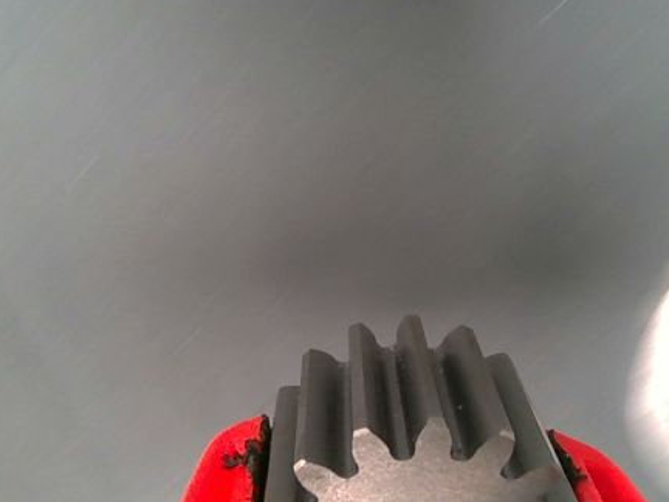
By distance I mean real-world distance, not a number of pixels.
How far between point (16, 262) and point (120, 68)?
5.5 cm

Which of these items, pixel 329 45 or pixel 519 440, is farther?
pixel 329 45

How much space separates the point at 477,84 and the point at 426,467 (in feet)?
0.29

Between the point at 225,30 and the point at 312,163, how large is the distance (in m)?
0.03

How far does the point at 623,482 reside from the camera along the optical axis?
7.2cm

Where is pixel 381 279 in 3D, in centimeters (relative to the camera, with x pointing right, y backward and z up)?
(1.2, -14.9, -0.7)

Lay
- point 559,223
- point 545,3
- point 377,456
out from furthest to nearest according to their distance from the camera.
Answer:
point 559,223 → point 545,3 → point 377,456

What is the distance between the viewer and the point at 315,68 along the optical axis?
0.13 metres

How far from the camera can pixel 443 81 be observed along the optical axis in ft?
0.42

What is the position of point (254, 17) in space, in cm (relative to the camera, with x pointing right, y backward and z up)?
(-1.6, -12.3, 4.6)

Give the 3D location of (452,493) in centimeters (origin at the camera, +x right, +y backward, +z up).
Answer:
(1.5, -7.1, -3.0)

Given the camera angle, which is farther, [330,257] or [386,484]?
[330,257]

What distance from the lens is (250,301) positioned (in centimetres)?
15.1

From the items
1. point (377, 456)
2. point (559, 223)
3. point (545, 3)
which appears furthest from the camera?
point (559, 223)

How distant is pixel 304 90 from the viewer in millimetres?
129

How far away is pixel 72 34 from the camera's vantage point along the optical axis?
0.407 ft

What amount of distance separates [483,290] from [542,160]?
0.115ft

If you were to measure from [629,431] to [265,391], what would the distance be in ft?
0.35

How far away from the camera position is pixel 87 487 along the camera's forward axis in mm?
176

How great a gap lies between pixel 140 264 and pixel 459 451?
9.9 cm

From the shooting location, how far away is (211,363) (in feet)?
0.52

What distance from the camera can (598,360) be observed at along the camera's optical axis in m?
0.16

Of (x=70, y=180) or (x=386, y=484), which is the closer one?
(x=386, y=484)
